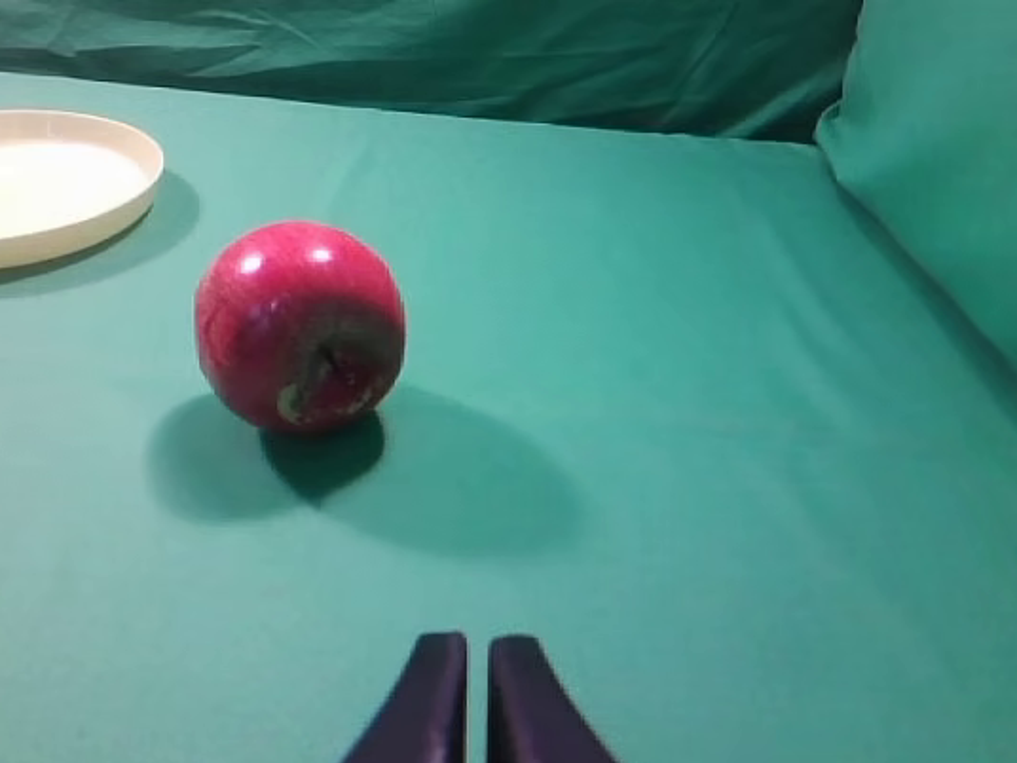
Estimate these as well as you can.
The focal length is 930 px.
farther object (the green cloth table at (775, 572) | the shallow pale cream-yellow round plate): The shallow pale cream-yellow round plate
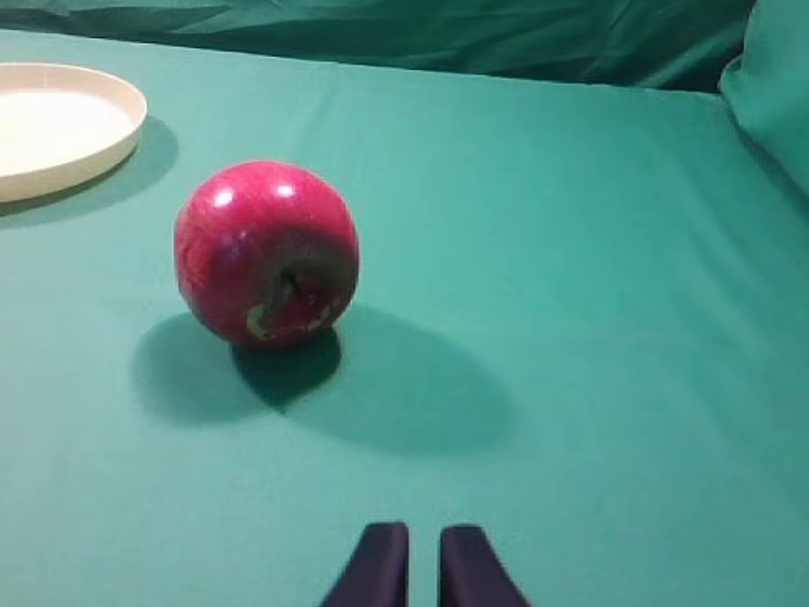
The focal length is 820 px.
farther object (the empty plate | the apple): The empty plate
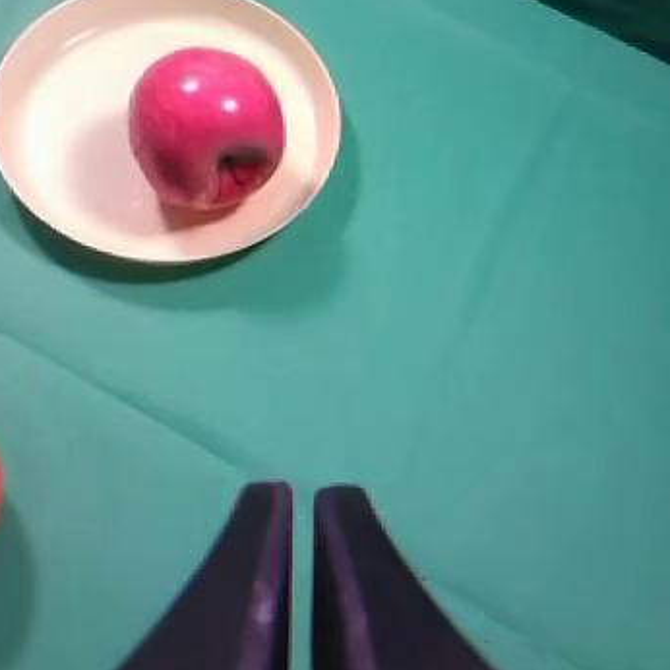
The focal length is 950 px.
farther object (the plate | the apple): The plate
